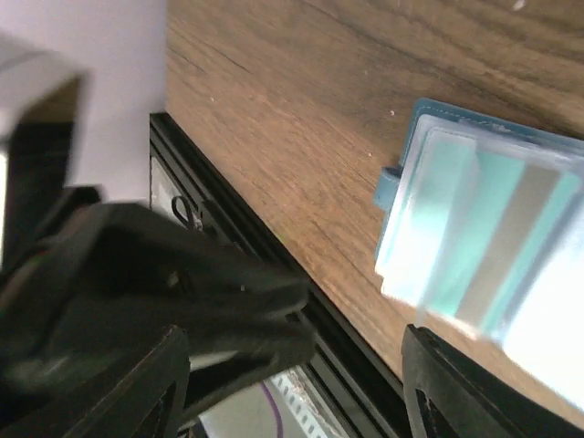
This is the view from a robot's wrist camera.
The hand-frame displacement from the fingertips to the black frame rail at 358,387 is 0.050 m right, 0.168 m down and 0.126 m forward.
